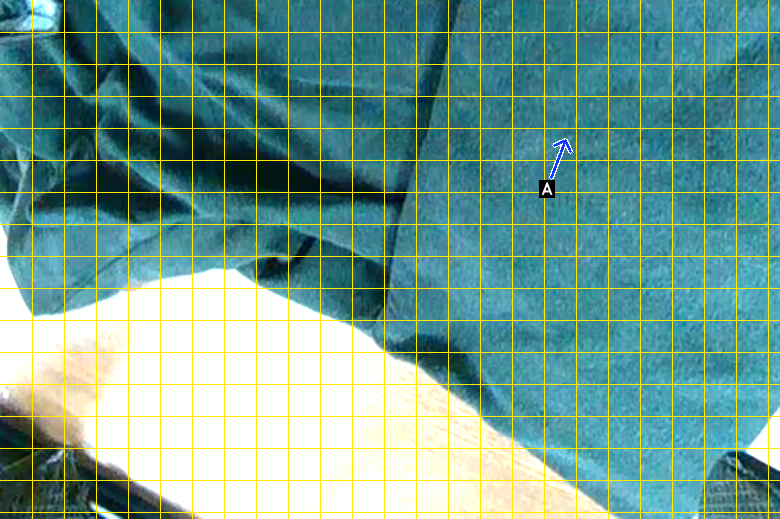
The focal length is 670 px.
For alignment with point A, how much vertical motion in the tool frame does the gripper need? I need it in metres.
0.011 meters up
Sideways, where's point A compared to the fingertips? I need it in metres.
0.055 meters to the right
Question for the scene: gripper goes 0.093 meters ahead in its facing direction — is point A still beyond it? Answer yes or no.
Yes
